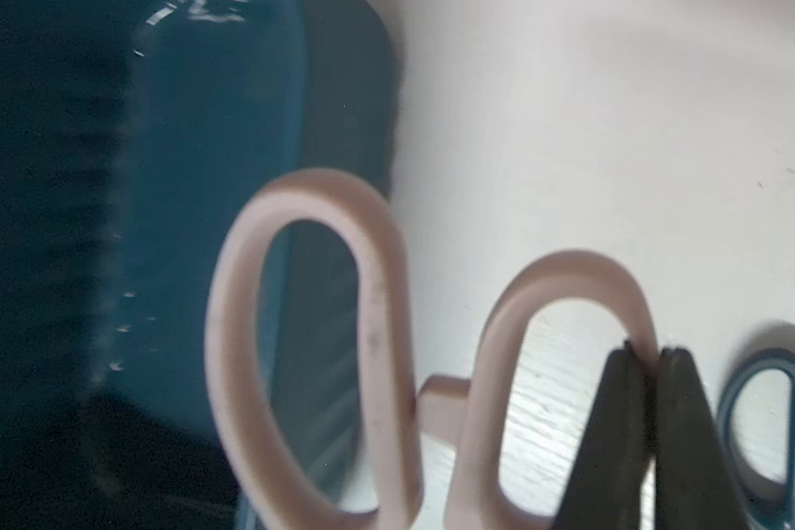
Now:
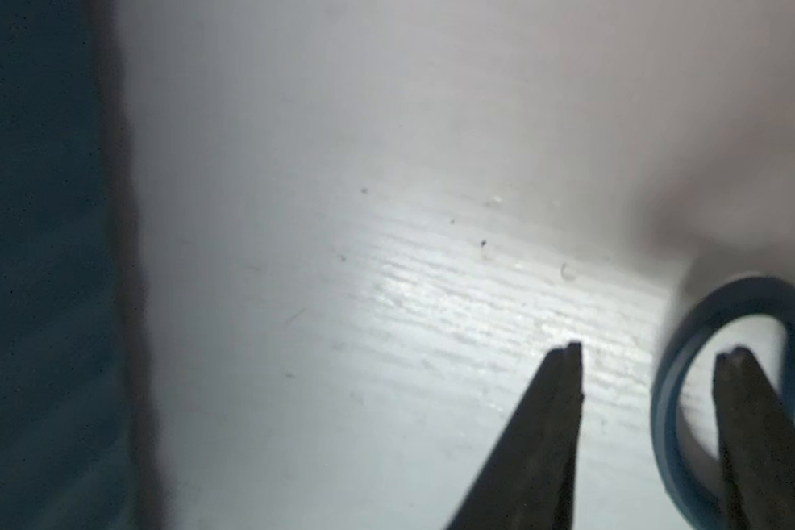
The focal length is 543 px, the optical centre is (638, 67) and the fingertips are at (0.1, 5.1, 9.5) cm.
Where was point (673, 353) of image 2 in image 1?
[724, 394]
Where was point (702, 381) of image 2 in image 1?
[743, 414]
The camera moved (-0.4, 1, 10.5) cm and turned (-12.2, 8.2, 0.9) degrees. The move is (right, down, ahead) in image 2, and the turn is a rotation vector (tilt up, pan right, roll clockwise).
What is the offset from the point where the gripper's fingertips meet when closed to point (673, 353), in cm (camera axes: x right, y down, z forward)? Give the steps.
In image 1: (724, 394)
Lens distortion: small, but non-square pixels can throw off triangulation
Estimated depth ≈ 11.5 cm
Right of the camera ≈ 0.7 cm
Down from the camera ≈ 5.7 cm
Offset = (right, down, depth) − fingertips = (0.7, 5.7, 11.5) − (0.1, 5.1, 9.5) = (0.6, 0.6, 2.0) cm
Between the fingers? no
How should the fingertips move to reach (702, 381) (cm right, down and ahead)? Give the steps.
In image 1: (743, 414)
Lens distortion: small, but non-square pixels can throw off triangulation
Estimated depth ≈ 11.9 cm
Right of the camera ≈ 1.4 cm
Down from the camera ≈ 6.4 cm
Offset = (right, down, depth) − fingertips = (1.4, 6.4, 11.9) − (0.1, 5.1, 9.5) = (1.3, 1.3, 2.4) cm
Between the fingers? no
